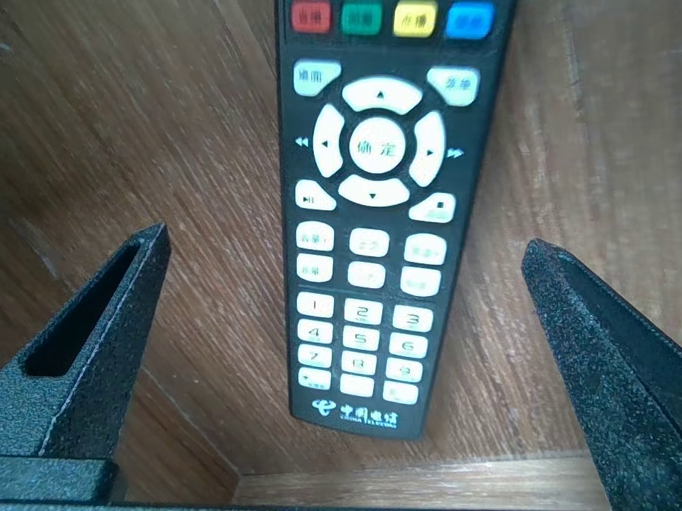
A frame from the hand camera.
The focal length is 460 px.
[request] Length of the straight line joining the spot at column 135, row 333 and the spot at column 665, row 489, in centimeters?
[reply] 9.6 centimeters
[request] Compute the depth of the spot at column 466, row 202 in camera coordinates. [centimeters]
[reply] 11.9 centimeters
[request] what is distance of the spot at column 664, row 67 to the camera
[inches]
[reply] 4.5 inches
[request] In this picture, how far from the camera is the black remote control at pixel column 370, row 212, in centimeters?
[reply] 12.4 centimeters
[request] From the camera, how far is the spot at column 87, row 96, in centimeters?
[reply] 13.5 centimeters
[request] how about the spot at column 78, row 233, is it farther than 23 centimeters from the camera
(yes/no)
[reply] no
